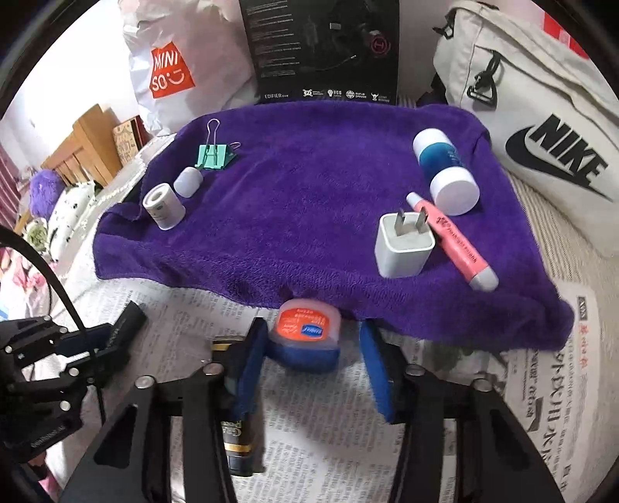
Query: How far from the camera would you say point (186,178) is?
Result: ~18.5 cm
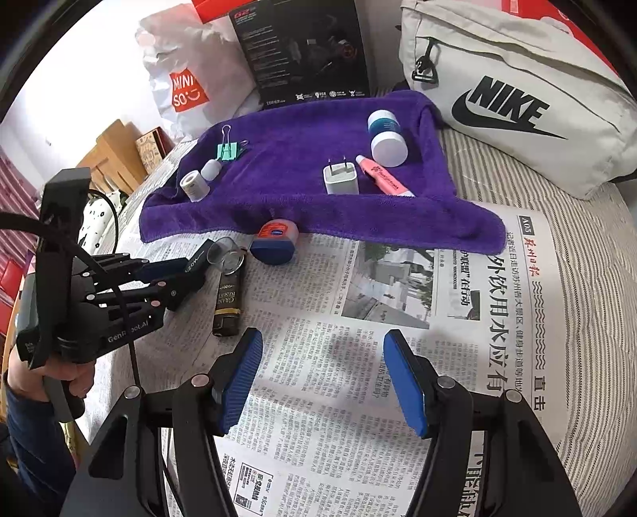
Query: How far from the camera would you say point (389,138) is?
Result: ~19.9 cm
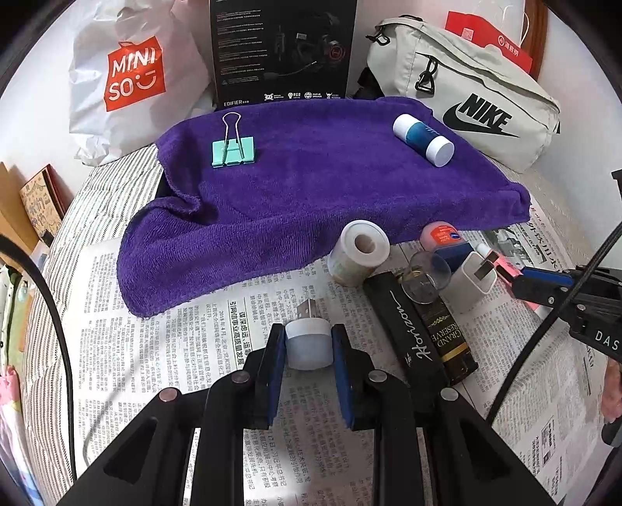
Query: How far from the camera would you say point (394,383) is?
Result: ~7.0 cm
